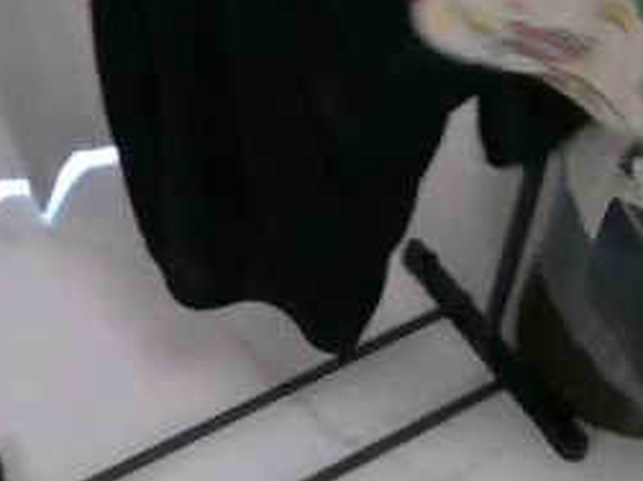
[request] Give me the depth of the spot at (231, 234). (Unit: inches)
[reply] It's roughly 31.5 in from the lens.
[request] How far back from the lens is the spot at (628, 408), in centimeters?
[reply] 107.5 cm from the camera.
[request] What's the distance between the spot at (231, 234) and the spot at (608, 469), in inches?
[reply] I'd say 26.0 in.
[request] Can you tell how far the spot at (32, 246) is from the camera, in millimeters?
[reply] Maybe 1365 mm.
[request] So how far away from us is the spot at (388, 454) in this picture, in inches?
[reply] Roughly 45.6 in.
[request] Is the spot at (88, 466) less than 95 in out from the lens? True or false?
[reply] true
